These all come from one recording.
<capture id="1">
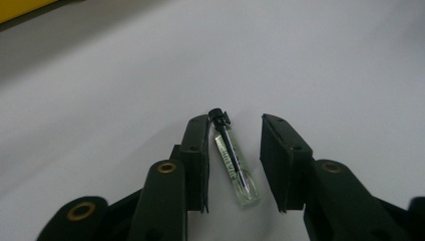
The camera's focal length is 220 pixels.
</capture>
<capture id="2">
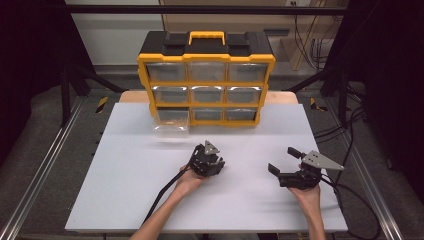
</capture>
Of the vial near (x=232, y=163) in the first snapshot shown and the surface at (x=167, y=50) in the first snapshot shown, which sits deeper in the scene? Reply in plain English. The surface at (x=167, y=50) in the first snapshot shown, it's more distant.
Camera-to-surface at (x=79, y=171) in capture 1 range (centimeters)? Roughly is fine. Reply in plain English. I'd say 11 centimeters.
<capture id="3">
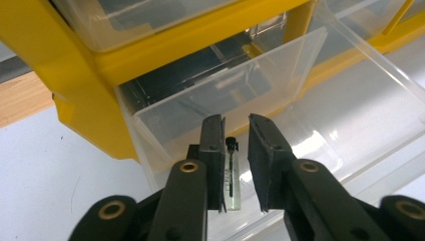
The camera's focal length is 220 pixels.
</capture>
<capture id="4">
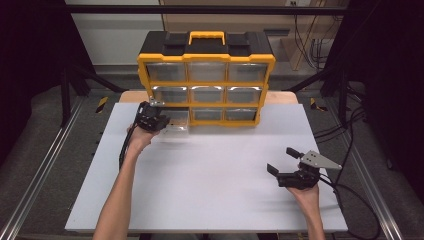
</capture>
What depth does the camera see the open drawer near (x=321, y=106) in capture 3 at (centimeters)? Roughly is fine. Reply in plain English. About 21 centimeters from the camera.
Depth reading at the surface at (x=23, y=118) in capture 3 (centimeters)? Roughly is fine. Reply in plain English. Looks like 23 centimeters.
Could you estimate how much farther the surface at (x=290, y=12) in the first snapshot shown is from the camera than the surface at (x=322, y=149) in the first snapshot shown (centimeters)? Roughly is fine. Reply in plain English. The surface at (x=290, y=12) in the first snapshot shown is farther by 5 centimeters.
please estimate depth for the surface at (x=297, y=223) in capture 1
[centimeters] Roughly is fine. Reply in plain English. The depth is 10 centimeters.
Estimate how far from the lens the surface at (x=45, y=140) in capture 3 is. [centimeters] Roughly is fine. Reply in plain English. That's 22 centimeters.
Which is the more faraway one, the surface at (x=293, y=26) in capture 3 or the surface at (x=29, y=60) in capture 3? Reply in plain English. Farther: the surface at (x=293, y=26) in capture 3
